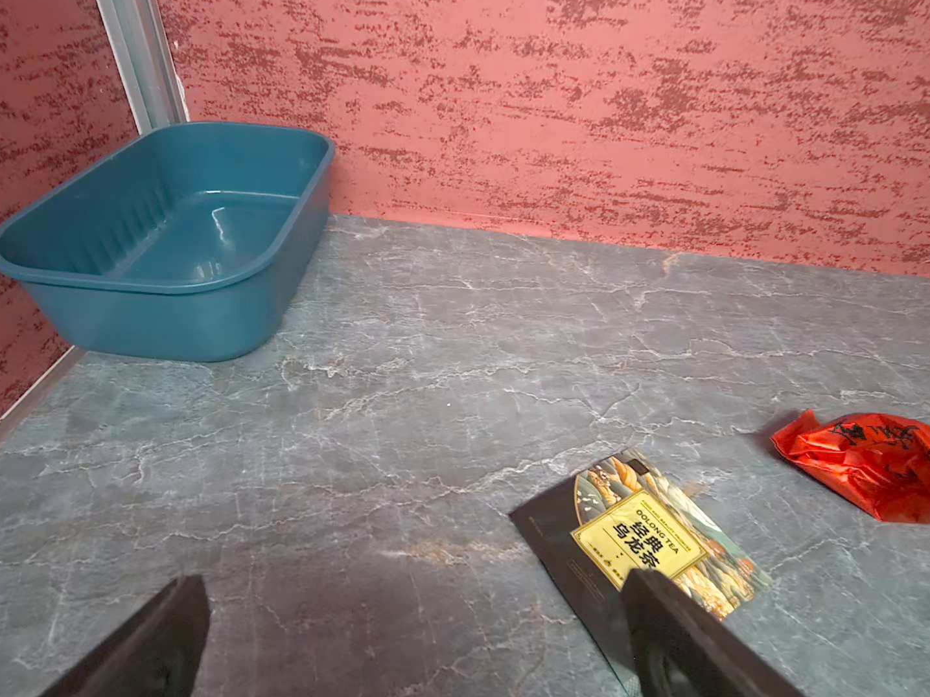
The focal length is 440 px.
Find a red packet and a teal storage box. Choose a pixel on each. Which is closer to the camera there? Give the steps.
Red packet: at (916, 475), depth ~ 21.0 cm
Teal storage box: at (159, 254), depth ~ 36.3 cm
Comparison: 21.0 < 36.3
Closer to the camera: red packet
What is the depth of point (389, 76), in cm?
37.7
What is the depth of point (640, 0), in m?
0.325
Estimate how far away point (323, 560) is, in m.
0.196
